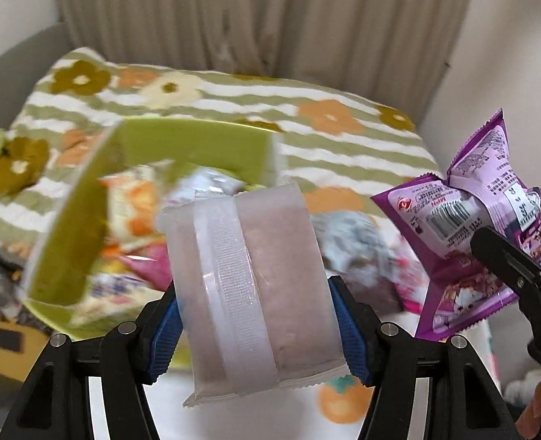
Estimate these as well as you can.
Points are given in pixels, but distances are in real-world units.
**Question:** Tell me the distance between the point at (393,111) and the point at (348,346).
**Answer:** About 1379 millimeters apart.

**Question:** What's the distance from my viewpoint to the point at (375,245)?
**Answer:** Depth: 346 millimeters.

**Question:** Is the point at (393,111) in excess of 2000 millimeters from the lens? Reply YES or NO.
**Answer:** NO

**Question:** From where this photo was taken, how far away is the point at (403,168)?
**Answer:** 851 millimeters.

**Question:** Give me the direct distance from the point at (191,182) to the point at (375,245).
**Answer:** Estimated: 272 millimeters.

**Question:** How far back from the lens is the point at (62,189)?
**Answer:** It's 559 millimeters away.

**Question:** What distance separates the point at (191,182) from the camera?
**Answer:** It's about 322 millimeters away.

